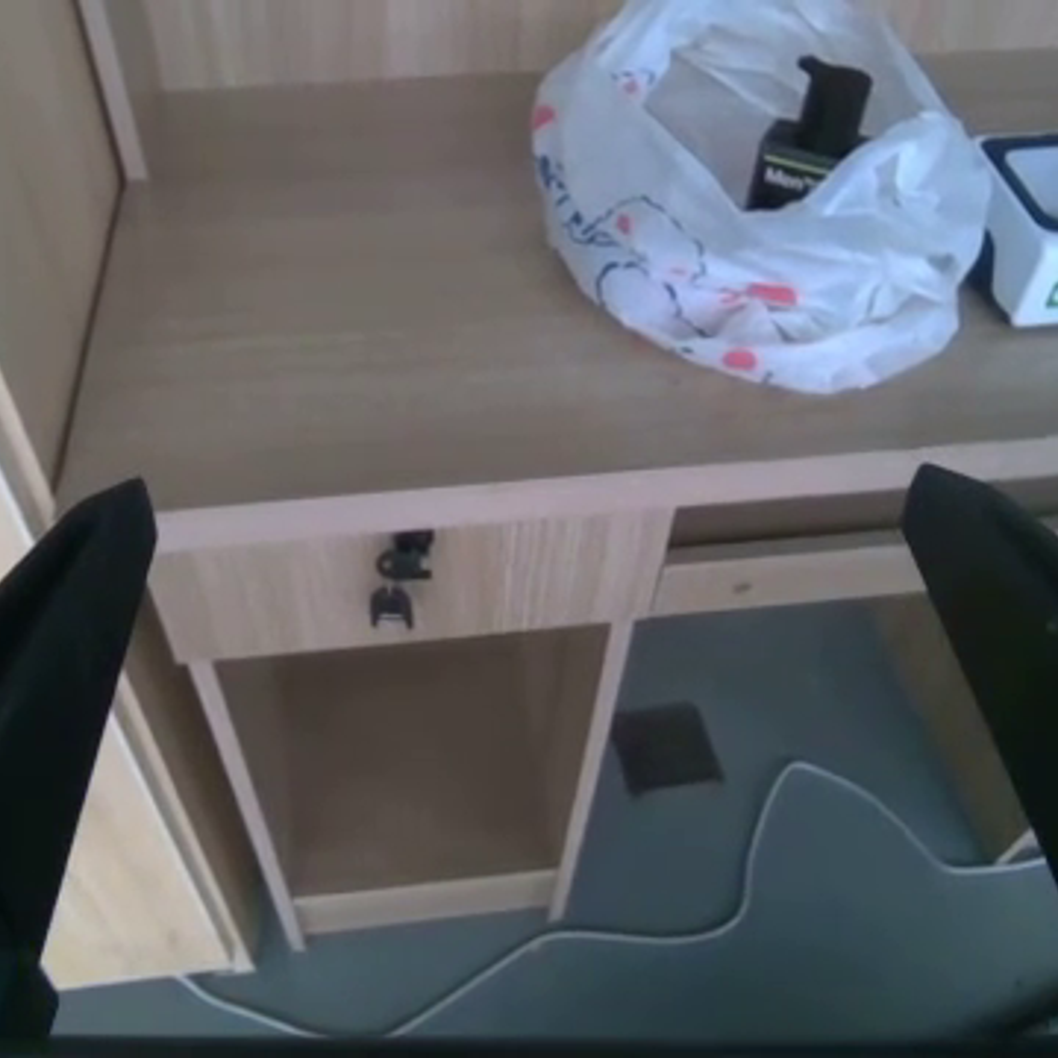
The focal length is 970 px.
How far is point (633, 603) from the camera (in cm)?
59.4
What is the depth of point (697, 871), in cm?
107.8
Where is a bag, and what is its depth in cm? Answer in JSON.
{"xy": [797, 295], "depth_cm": 48.9}
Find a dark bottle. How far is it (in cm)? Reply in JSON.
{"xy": [803, 145], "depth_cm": 50.2}
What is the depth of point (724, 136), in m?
0.66
